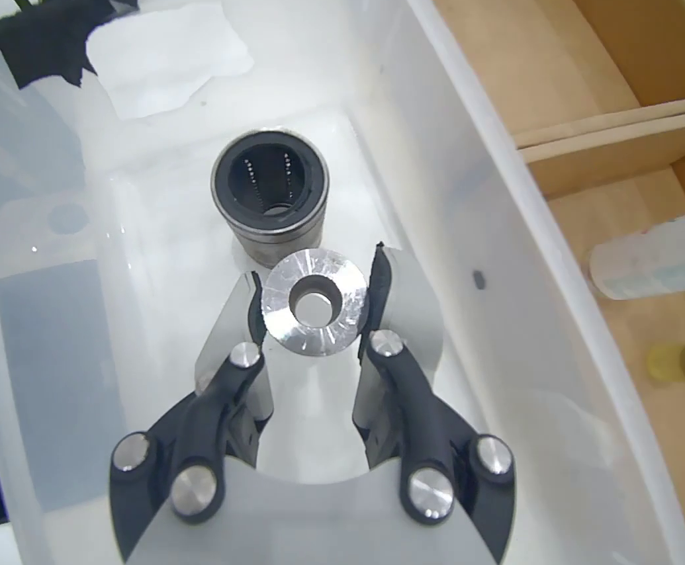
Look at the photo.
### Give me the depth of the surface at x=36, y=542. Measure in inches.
3.2 in

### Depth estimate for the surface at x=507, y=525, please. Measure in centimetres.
6.0 cm

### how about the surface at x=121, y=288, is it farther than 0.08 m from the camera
yes

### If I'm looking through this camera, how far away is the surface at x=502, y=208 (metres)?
0.121 m

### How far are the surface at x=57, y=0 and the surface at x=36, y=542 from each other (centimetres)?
19.4 cm

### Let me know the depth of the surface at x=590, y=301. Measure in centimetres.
10.7 cm

